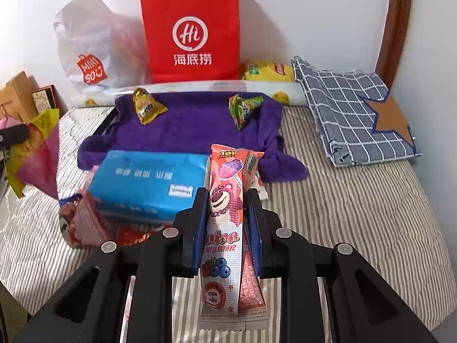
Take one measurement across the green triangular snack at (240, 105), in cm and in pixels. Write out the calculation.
Actual size ≈ 5.1 cm
Edges: (230, 97), (251, 114)
Size in pixels = √((251 − 230)² + (114 − 97)²) = 27 px
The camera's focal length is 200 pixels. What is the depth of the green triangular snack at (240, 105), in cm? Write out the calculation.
Depth = focal length × actual size ÷ size in pixels = 200 × 5.1 ÷ 27 = 37.8 cm
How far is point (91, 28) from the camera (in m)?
0.344
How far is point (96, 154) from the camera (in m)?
0.283
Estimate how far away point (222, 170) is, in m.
0.117
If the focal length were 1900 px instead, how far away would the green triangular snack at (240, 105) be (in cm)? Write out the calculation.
Depth = focal length × actual size ÷ size in pixels = 1900 × 5.1 ÷ 27 = 358.9 cm
